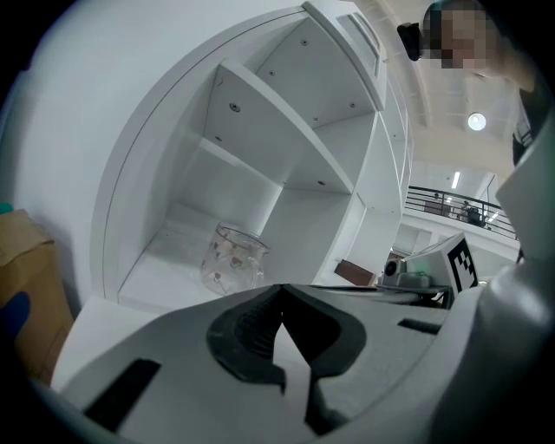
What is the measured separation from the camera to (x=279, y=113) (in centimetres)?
11.3

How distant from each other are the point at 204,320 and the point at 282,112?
0.574 feet

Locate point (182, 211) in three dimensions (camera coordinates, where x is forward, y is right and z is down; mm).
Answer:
(271, -230, -24)

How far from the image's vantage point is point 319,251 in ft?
0.750

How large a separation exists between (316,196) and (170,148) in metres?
0.264

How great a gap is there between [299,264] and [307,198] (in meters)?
0.152

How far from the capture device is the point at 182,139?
4.93 inches

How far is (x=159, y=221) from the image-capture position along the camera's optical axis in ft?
0.688

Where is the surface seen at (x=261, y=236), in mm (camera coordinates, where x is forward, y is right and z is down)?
(387, -53, 46)

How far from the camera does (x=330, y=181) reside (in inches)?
8.40

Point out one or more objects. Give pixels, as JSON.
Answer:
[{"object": "round ceiling lamp", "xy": [476, 122]}]

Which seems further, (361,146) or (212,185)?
(212,185)

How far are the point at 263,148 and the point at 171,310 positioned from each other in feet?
0.857

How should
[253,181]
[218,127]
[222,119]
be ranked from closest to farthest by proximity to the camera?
1. [222,119]
2. [218,127]
3. [253,181]

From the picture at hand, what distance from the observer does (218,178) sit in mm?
315

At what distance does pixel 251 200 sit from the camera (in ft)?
1.242

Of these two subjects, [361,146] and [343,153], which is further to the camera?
[343,153]

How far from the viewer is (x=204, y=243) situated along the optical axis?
0.994ft
